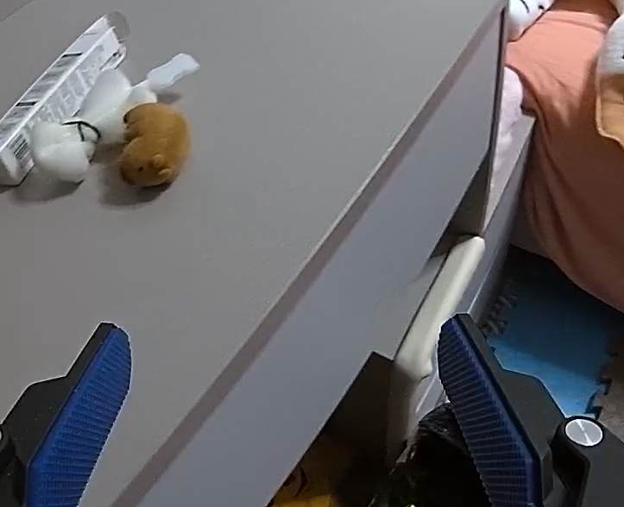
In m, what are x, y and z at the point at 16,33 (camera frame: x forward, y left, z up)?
(0.443, 0.300, 0.218)

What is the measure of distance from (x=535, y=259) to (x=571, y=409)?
1.133 ft

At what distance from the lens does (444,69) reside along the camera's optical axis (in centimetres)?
29.9

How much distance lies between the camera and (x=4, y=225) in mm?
261

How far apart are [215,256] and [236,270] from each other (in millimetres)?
13

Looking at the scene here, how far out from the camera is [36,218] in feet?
0.858

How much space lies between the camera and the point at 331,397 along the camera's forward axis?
0.337 meters

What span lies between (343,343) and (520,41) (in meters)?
0.684

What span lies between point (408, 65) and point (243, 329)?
19.4 cm

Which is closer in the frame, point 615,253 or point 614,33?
point 614,33

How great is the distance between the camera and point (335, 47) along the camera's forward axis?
0.326 meters

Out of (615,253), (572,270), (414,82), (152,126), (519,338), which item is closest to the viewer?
(152,126)

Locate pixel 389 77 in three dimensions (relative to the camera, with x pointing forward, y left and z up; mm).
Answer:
(299, -47, 103)

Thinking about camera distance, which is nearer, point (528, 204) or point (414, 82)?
point (414, 82)

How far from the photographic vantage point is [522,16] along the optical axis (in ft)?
2.486

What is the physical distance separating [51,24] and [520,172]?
26.32 inches

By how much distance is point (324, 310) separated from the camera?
262 mm

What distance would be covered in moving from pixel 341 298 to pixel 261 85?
13.8 cm

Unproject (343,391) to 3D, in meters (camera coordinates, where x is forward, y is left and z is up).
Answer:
(0.354, -0.022, -0.094)

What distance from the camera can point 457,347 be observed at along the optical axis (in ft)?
0.358

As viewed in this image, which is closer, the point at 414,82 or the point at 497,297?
the point at 414,82

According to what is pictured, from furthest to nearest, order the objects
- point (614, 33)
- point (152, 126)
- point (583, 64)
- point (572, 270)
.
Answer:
point (572, 270) → point (583, 64) → point (614, 33) → point (152, 126)

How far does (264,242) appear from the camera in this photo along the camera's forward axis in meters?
0.233
